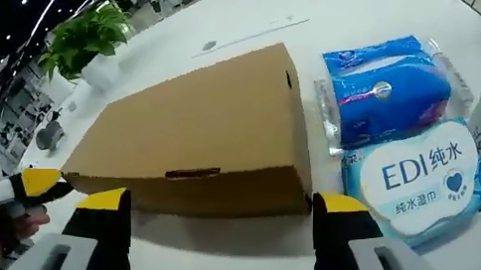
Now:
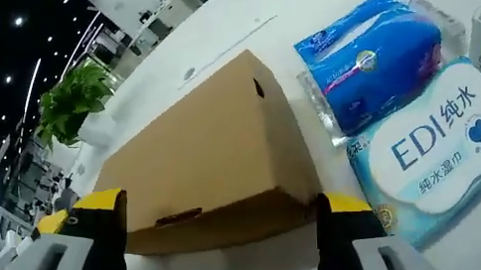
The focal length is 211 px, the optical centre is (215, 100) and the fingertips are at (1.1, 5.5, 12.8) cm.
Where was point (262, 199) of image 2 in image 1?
[277, 174]
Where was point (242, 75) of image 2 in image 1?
[276, 64]
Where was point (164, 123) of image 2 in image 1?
[179, 86]
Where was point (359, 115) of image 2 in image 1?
[359, 134]
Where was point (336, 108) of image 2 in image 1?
[344, 121]
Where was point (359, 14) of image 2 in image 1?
[388, 48]
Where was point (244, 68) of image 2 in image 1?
[279, 58]
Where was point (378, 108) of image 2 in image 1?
[377, 134]
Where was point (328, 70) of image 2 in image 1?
[347, 86]
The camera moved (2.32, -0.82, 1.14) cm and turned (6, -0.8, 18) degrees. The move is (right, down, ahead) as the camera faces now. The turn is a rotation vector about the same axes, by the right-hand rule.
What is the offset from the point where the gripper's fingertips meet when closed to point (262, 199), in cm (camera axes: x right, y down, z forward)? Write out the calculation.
Same point in image 1: (277, 174)
Lens distortion: noticeable, but triangulation still works here
With the camera's turn undone = (277, 174) rotated by (-6, 0.8, -18) degrees = (307, 175)
Disparity in x = 307 - 262 = 45 px
Pixels from centre = 307 - 215 = 92 px
Depth = (focal length × move right - pixels from centre × move ahead) / disparity = (211 × 2.32 - 92 × 1.14) / 45 = (489.52 - 104.88) / 45 = 384.64 / 45 = 8.5 cm
Right of the camera ≈ 2.1 cm
Down from the camera ≈ 4.5 cm
From the fingertips = (right, down, depth) - fingertips = (2.1, 4.5, 8.5) - (1.1, 5.5, 12.8) = (1.0, -1.0, -4.3) cm
Between the fingers? maybe
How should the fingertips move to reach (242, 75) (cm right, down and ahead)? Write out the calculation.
Same point in image 1: (276, 64)
Lens distortion: small
With the camera's turn undone = (276, 64) rotated by (-6, 0.8, -18) degrees = (268, 69)
Disparity in x = 268 - 242 = 26 px
Pixels from centre = 268 - 215 = 53 px
Depth = (focal length × move right - pixels from centre × move ahead) / disparity = (211 × 2.32 - 53 × 1.14) / 26 = (489.52 - 60.42) / 26 = 429.1 / 26 = 16.5 cm
Right of the camera = (x - centre x) × depth / focal length = (242 - 215) × 16.5 / 211 = 2.1 cm
Down from the camera = (y - centre y) × depth / focal length = (75 - 100) × 16.5 / 211 = -2.0 cm
From the fingertips = (right, down, depth) - fingertips = (2.1, -2.0, 16.5) - (1.1, 5.5, 12.8) = (1.0, -7.5, 3.7) cm
Between the fingers? no
